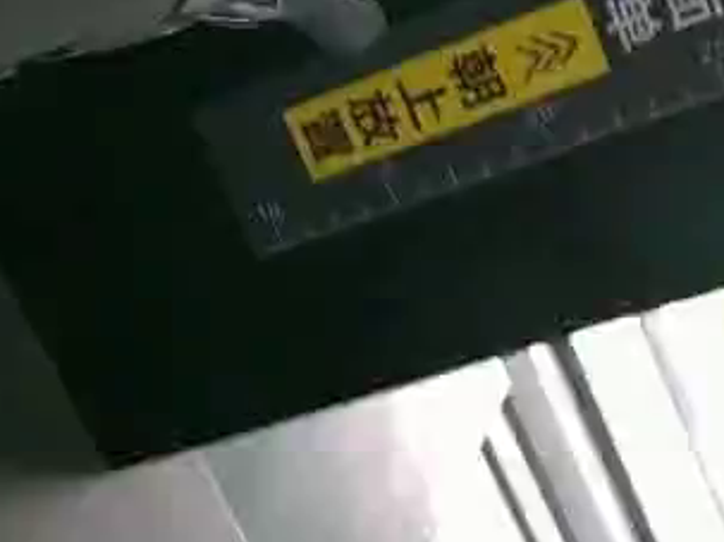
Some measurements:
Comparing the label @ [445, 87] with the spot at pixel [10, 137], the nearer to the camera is the label @ [445, 87].
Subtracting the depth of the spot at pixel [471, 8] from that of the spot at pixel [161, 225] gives 61 millimeters.
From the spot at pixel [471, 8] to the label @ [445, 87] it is 24 millimeters.
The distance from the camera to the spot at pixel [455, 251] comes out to 309 millimeters.
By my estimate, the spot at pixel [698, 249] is 284 millimeters from the camera.
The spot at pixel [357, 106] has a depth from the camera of 305 millimeters.
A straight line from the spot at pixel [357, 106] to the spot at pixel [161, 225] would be 81 millimeters long.
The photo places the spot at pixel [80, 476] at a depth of 376 millimeters.
